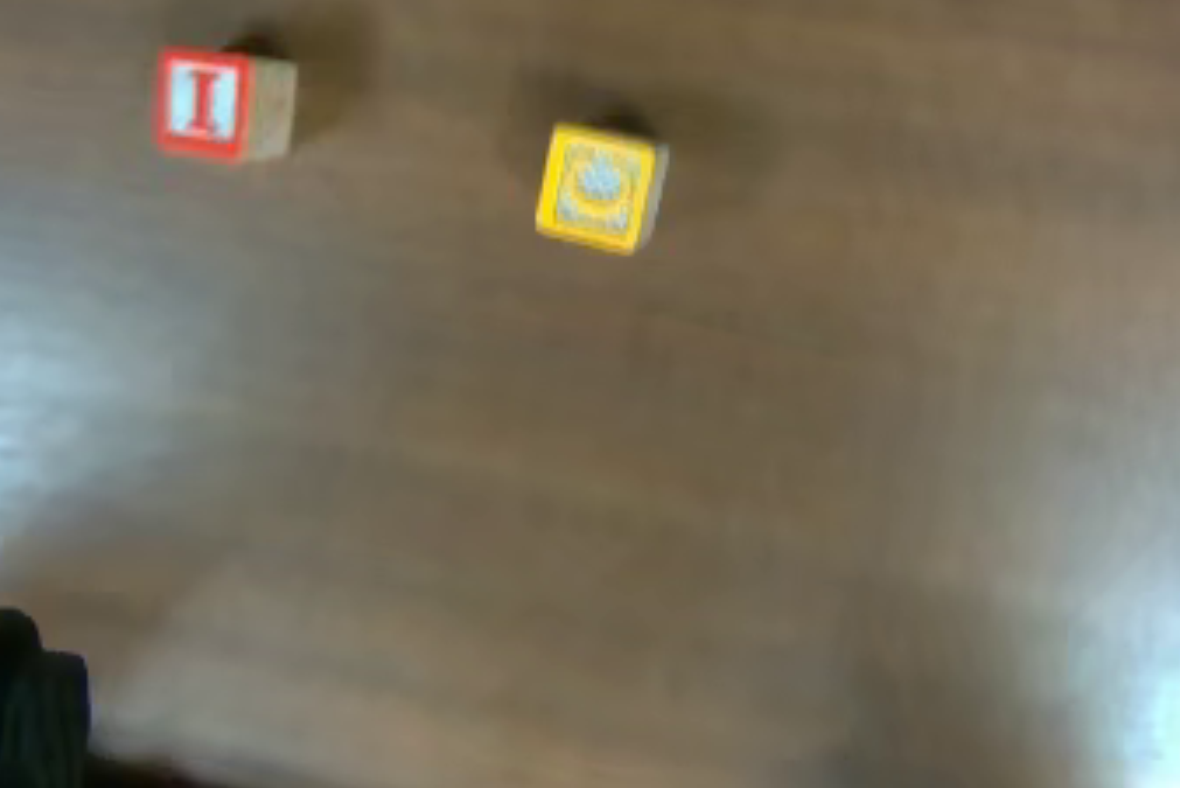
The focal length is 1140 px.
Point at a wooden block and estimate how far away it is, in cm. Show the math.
Pixel: (225, 92)
Endpoints: (155, 97), (290, 116)
Apparent span = √((290 − 155)² + (116 − 97)²) = 136 px
Actual span ≈ 4.0 cm
Distance from the camera = focal length × actual span / apparent span = 1140 × 4.0 / 136 = 33.5 cm
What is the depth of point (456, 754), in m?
0.394
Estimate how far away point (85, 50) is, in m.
0.382
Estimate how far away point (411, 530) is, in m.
0.385
